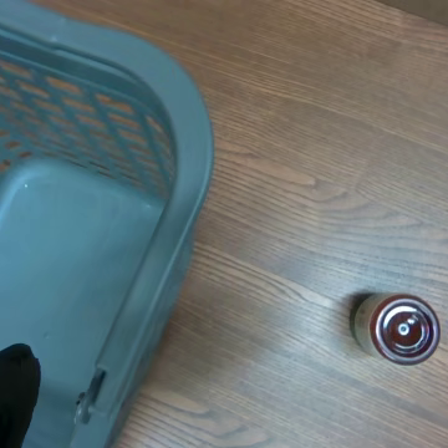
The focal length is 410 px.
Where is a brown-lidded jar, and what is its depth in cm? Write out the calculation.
Pixel: (396, 324)
Edges: (386, 357), (408, 295)
Span in the image = √((408 − 386)² + (357 − 295)²) = 66 px
True span ≈ 5.9 cm
Distance from the camera = focal length × true span / span in the image = 410 × 5.9 / 66 = 36.7 cm
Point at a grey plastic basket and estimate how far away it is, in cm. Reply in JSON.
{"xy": [31, 141], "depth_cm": 41.2}
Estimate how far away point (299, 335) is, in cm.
44.7
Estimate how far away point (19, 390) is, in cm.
8.6
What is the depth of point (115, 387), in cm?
17.3
